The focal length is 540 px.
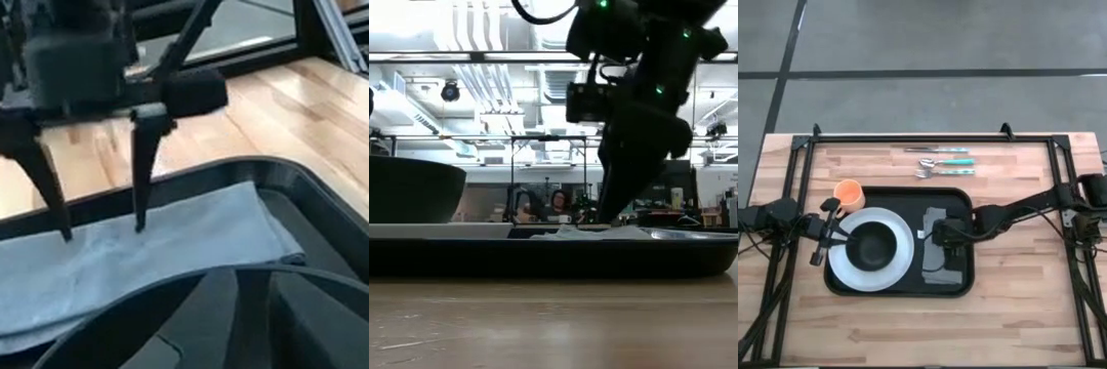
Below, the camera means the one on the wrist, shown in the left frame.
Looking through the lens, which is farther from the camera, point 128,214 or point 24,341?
point 128,214

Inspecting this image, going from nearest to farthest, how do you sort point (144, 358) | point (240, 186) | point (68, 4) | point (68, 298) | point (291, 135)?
point (144, 358) → point (68, 4) → point (68, 298) → point (240, 186) → point (291, 135)

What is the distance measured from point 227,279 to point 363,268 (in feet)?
0.864

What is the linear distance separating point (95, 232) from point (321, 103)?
0.329 metres

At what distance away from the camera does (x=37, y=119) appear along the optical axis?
33.0 centimetres

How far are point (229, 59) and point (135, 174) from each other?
485 millimetres

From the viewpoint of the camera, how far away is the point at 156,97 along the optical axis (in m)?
0.343

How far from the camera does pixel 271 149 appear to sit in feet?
1.739

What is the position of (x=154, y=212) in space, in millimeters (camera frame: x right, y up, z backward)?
(-23, -23, -429)

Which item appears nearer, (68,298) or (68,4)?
(68,4)

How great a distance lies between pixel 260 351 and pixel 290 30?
666 mm

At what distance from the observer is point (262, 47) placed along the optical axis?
0.803 meters

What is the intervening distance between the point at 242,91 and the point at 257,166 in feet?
0.864

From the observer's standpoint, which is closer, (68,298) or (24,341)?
(24,341)

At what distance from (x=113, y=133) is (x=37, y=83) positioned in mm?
366

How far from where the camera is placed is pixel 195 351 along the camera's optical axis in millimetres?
69

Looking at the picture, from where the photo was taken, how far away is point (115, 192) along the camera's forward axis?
454 mm

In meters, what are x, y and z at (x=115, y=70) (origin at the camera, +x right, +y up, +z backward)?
(-0.036, 0.060, -0.286)

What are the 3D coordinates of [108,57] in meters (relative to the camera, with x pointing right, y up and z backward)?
(-0.039, 0.066, -0.280)

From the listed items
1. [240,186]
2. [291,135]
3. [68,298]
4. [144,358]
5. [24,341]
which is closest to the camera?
[144,358]

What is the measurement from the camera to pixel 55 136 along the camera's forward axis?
673mm

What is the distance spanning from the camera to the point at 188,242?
37.2 cm

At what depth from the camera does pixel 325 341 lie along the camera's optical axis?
72 mm
